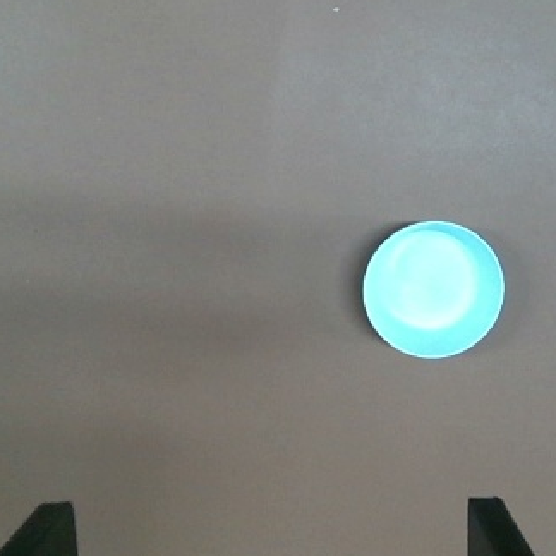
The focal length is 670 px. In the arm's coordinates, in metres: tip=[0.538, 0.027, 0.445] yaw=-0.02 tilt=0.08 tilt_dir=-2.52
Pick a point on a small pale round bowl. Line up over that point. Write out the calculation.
Small pale round bowl: at (433, 287)
Where the gripper would land: (332, 252)
Offset right in the image ≈ 0.091 m
Offset up in the image ≈ -0.030 m
Image right, in the arm's axes = (cos(yaw), sin(yaw)) = (cos(-0.02), sin(-0.02)) = (1.000, -0.020)
Image up, in the arm's axes = (-sin(yaw), cos(yaw)) = (0.020, 1.000)
Move = offset right · image right + offset up · image up = 0.091 · (1.000, -0.020) + (-0.030) · (0.020, 1.000) = (0.090, -0.032) m
Target = tip + move = (0.538, 0.027) + (0.090, -0.032) = (0.628, -0.005) m
Distance to move = √(0.090² + (-0.032)²) = 0.096 m
Lined up to begin with (within 0.02 m)? 0.096 ≥ 0.02, so no
